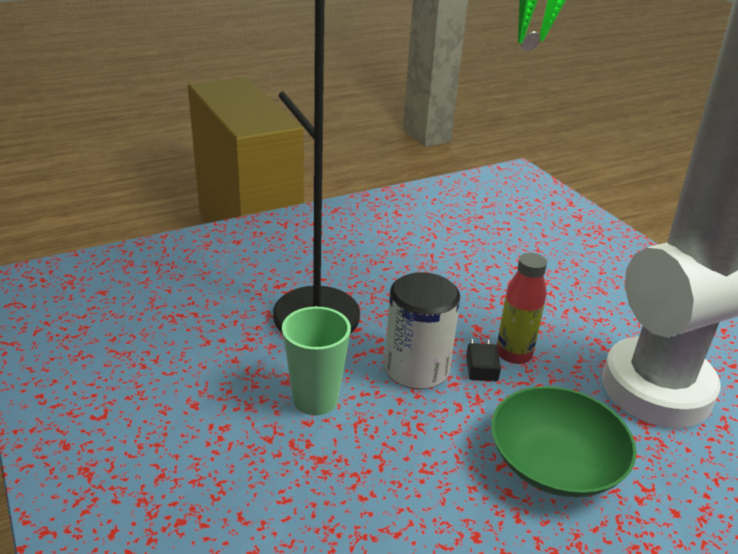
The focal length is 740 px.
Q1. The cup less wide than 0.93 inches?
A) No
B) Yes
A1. A) No

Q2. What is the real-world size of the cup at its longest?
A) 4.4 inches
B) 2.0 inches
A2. A) 4.4 inches

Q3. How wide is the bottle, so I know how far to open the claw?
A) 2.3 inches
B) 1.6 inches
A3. B) 1.6 inches

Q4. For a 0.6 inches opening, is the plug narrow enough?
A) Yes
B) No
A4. B) No

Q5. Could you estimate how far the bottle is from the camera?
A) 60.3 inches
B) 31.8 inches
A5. B) 31.8 inches

